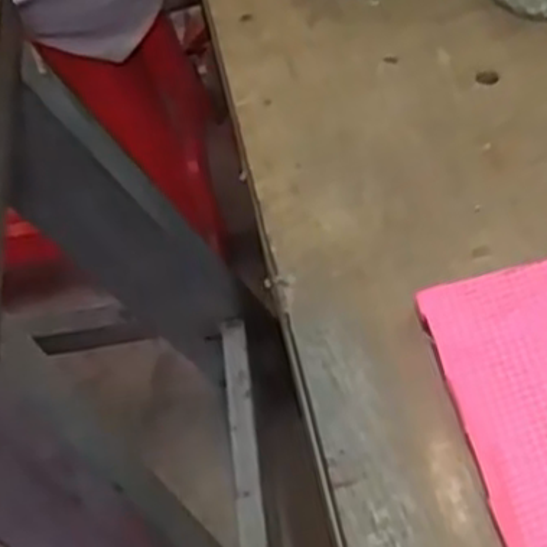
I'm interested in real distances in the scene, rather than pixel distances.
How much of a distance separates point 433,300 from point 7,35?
1.406 ft

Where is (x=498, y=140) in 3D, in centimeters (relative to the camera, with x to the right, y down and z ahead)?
(11.7, -6.9, 49.9)

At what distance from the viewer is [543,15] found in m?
0.543

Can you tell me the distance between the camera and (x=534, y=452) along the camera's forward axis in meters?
0.388

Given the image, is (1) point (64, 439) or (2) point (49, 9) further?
(2) point (49, 9)

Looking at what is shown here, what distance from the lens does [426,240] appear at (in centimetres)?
46.2

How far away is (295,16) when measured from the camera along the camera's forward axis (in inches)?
22.43

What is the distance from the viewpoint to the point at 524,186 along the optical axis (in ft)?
1.579

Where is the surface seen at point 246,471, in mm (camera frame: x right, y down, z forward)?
(-26, 197, 1005)

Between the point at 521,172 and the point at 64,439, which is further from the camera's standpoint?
the point at 64,439

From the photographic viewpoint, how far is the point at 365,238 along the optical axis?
46.7 cm

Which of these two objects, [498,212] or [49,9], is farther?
[49,9]

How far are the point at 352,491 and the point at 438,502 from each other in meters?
0.035

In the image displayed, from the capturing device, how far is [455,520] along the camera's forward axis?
389 millimetres

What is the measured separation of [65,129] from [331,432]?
47.3 centimetres

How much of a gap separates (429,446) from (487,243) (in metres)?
0.108

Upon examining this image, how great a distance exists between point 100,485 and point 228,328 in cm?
41.6

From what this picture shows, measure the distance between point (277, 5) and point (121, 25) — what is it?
450 mm

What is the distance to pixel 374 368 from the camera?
43.2cm

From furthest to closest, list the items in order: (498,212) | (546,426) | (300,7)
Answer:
1. (300,7)
2. (498,212)
3. (546,426)

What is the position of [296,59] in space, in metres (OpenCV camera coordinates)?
(0.013, -0.122, 0.553)

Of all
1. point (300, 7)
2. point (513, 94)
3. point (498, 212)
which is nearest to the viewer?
point (498, 212)

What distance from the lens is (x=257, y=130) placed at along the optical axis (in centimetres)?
51.8
